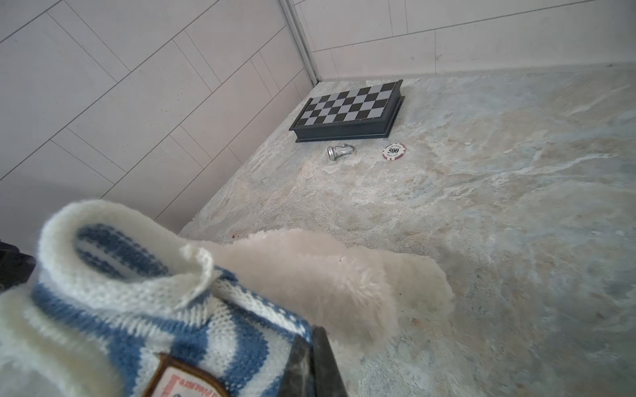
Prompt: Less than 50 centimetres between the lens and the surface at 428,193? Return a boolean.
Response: true

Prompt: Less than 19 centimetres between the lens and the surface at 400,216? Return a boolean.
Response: false

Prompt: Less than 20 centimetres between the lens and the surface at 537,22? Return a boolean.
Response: false

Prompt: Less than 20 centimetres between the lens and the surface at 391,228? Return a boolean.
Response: false

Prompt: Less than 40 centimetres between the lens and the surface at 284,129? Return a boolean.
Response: false

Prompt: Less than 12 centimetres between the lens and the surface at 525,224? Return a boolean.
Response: false

